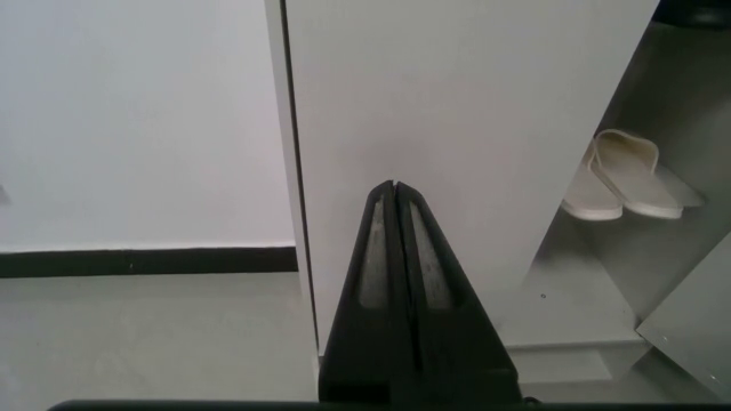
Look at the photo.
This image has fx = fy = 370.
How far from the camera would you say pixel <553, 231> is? About 727 mm.
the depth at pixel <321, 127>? About 291 mm.
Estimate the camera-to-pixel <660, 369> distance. About 692 mm.
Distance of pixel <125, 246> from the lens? About 752 mm.
